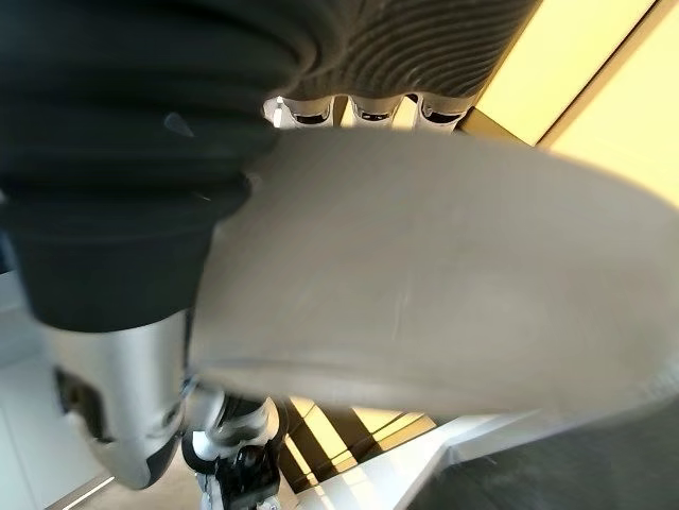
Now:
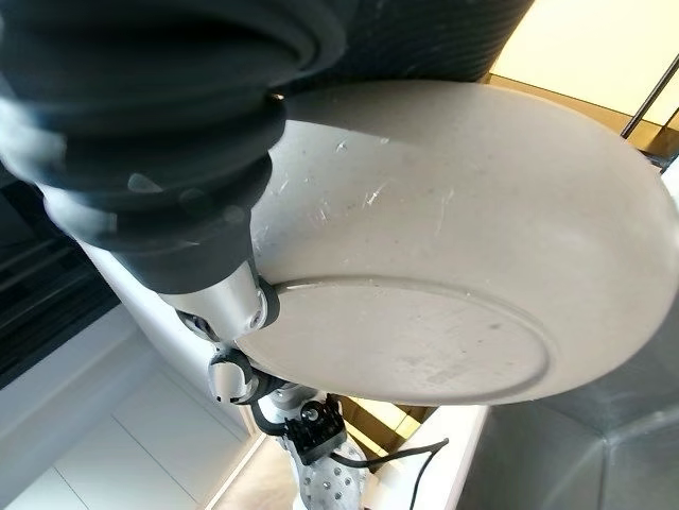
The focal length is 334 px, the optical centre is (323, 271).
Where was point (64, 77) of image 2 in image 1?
on the gripper
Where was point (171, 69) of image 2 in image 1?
on the gripper
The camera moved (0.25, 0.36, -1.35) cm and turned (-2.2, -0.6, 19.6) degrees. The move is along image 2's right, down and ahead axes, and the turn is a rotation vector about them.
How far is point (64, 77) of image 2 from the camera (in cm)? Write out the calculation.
In image 1: it moves with the camera, so can't triangulate
Estimated depth ≈ 4.8 cm
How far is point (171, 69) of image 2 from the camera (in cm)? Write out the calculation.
In image 1: it moves with the camera, so can't triangulate
Estimated depth ≈ 5.0 cm
